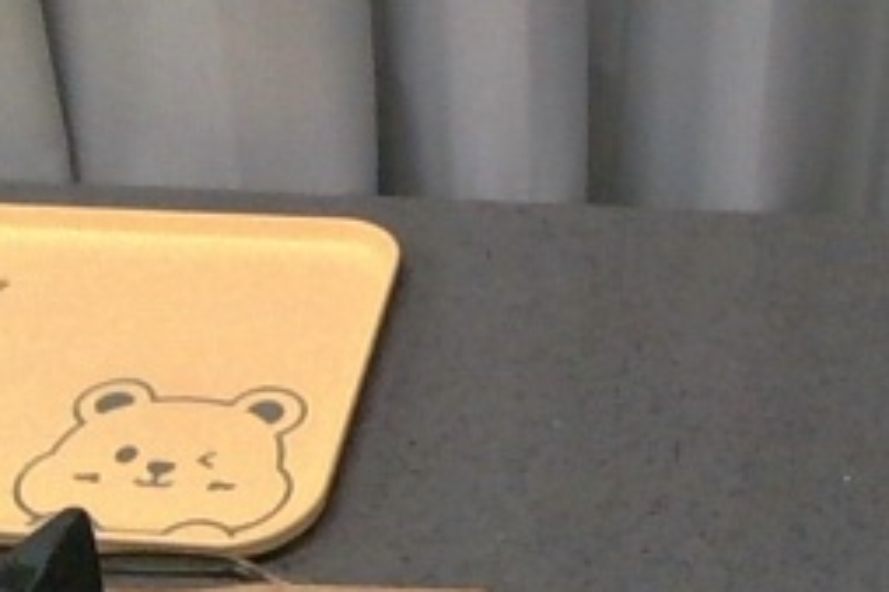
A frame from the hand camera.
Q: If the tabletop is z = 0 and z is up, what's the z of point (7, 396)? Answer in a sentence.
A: It's 0.0 cm up.
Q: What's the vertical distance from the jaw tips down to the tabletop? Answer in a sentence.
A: The tips are 28.0 cm up.
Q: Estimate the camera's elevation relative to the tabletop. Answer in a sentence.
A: The camera is at 35.0 cm.
